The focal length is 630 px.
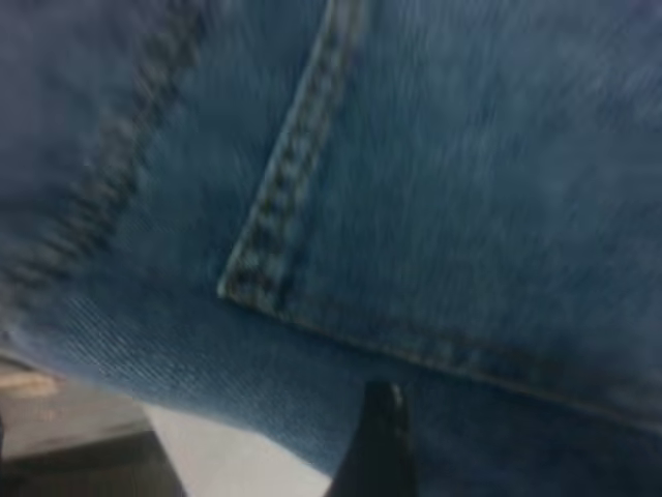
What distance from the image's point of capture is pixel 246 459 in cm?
32.4

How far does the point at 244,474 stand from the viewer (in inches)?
12.80

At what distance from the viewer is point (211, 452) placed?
352mm

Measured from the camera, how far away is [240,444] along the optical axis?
0.33 m

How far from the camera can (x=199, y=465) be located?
364 mm

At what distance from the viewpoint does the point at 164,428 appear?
396 millimetres
